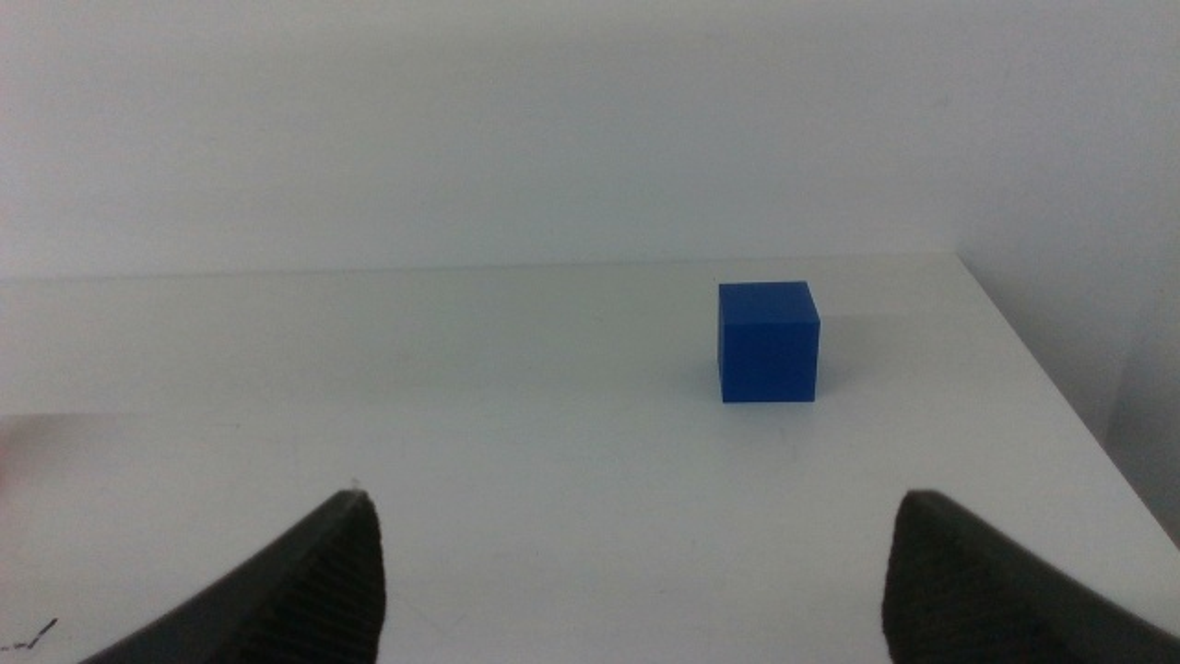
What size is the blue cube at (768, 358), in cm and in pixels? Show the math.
Actual span ≈ 6.5 cm
Edge pixels: (768, 283), (768, 401)
Span in the image = 401 - 283 = 118 px
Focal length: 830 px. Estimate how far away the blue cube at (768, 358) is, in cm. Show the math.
Depth = focal length · actual span / span in the image = 830 · 6.5 / 118 = 45.7 cm
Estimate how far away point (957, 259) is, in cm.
61.1
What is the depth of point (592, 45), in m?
0.565
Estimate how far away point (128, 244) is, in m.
0.666
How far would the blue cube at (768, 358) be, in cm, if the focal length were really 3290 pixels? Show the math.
Depth = focal length · actual span / span in the image = 3290 · 6.5 / 118 = 181.2 cm
